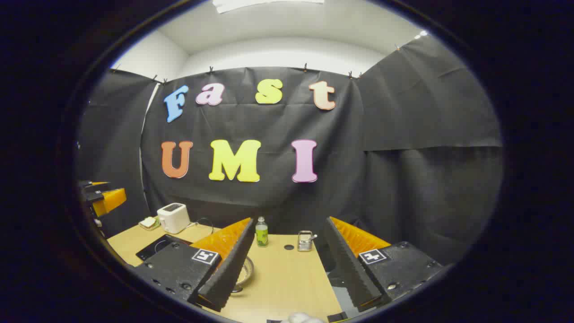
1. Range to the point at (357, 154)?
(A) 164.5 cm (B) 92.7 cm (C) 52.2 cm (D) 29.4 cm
B
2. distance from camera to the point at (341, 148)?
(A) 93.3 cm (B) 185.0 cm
A
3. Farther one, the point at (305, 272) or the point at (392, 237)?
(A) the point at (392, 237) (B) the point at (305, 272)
A
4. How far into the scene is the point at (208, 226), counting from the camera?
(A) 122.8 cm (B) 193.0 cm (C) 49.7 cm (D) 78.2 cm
D
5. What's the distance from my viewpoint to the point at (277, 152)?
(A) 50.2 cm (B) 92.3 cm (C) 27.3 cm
B
